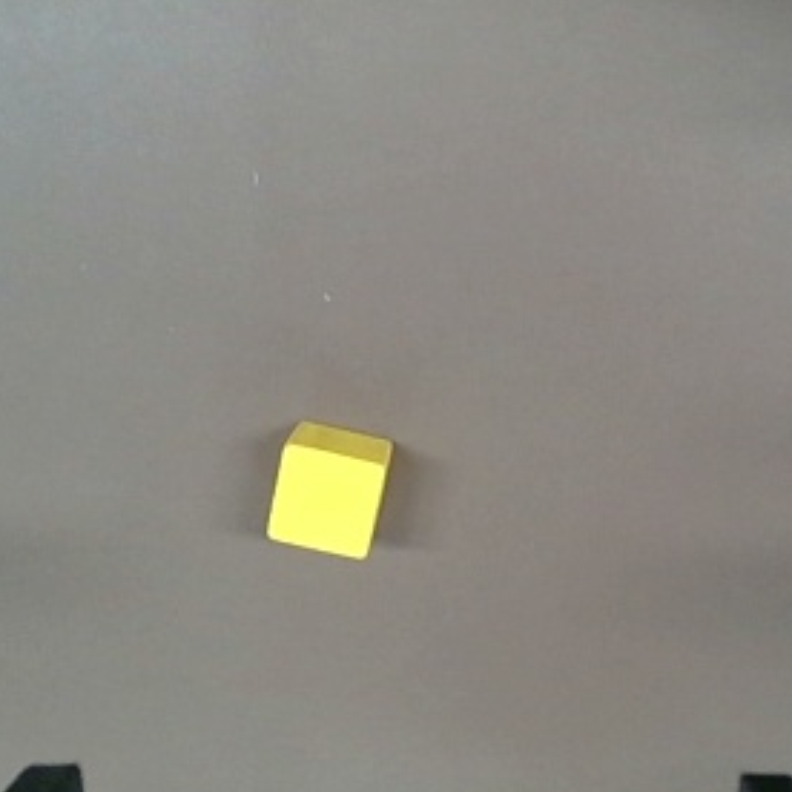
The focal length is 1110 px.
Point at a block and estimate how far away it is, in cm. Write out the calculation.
Pixel: (331, 472)
Edge pixels: (316, 548), (342, 427)
Apparent span = sqrt((342 - 316)**2 + (548 - 427)**2) = 124 px
Real span ~ 6.1 cm
Distance from the camera = focal length * real span / apparent span = 1110 * 6.1 / 124 = 54.6 cm
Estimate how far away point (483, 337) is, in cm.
56.7
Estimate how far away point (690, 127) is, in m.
0.545
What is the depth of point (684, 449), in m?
0.580
